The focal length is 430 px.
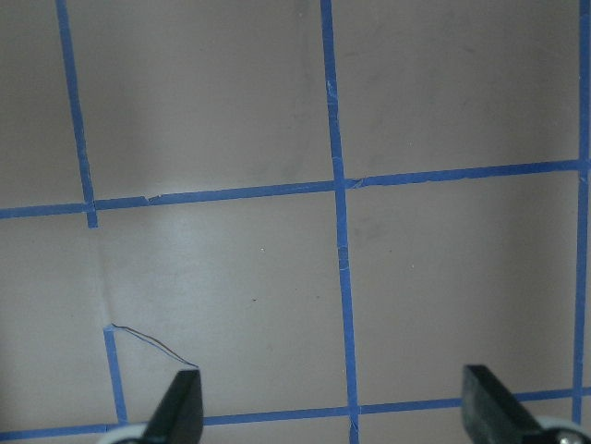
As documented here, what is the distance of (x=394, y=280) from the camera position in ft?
1.43

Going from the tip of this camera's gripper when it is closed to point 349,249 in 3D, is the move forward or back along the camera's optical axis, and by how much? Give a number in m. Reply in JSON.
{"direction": "forward", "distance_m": 0.270}

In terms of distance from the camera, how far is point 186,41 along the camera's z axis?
0.40 m

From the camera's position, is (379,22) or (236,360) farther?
(236,360)

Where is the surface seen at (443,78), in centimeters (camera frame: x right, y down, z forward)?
(13.7, -13.5, 40.4)

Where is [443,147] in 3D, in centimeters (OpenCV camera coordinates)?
(14.1, -7.2, 41.4)

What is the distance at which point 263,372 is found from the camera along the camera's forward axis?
1.482 feet

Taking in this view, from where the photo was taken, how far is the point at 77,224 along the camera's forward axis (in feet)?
1.40

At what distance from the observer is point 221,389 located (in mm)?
455

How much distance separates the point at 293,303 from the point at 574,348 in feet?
0.98

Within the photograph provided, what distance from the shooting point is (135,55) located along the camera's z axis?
1.316 feet

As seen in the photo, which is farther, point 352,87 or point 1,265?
point 1,265

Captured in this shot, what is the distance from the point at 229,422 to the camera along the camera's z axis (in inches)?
18.16

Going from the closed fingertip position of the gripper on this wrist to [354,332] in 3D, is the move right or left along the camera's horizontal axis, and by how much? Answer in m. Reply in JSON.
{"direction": "right", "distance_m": 0.047}

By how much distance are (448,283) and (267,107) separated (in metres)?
0.25

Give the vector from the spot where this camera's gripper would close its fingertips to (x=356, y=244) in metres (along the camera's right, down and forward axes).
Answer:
(0.048, -0.035, 0.270)

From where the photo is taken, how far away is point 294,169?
41.8cm

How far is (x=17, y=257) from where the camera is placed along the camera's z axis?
43.2 centimetres

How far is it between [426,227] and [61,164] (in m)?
0.36

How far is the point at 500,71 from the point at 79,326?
0.49 metres

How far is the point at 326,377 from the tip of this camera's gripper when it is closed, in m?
0.31

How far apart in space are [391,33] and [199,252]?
27.9 centimetres

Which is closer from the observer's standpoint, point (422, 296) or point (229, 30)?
point (229, 30)

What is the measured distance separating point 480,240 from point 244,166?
24.5 centimetres

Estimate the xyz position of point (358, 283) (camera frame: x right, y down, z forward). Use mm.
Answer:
(62, 62, 436)
